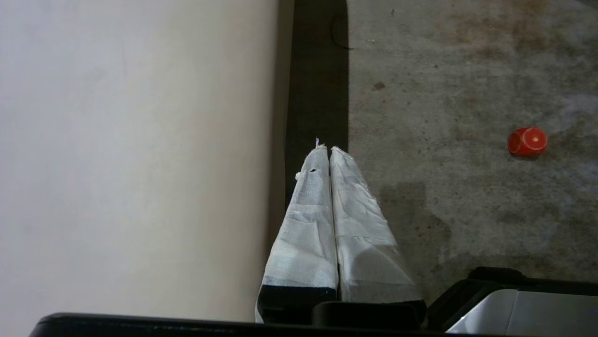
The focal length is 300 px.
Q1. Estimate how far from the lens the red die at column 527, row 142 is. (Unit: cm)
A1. approx. 60.5 centimeters

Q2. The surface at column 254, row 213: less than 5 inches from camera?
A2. no

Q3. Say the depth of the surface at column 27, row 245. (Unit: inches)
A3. approx. 8.1 inches

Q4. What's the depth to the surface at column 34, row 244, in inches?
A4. approx. 8.1 inches

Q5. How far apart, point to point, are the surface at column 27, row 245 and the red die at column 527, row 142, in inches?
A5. approx. 30.1 inches

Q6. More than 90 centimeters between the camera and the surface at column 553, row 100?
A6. no

